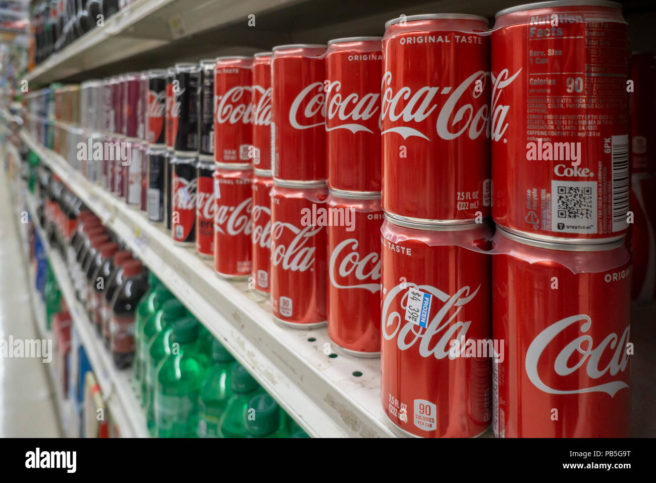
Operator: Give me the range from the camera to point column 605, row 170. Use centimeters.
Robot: Depth: 43.6 cm.
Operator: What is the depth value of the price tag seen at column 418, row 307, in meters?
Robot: Depth: 0.481 m.
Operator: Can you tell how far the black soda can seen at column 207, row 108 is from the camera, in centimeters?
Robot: It's 76.9 cm away.
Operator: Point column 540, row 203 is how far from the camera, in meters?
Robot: Point column 540, row 203 sits about 0.445 m away.
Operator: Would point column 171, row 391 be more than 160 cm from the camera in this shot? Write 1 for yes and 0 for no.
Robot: 0
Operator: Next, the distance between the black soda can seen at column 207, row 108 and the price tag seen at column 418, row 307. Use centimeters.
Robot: That's roughly 37.9 cm.
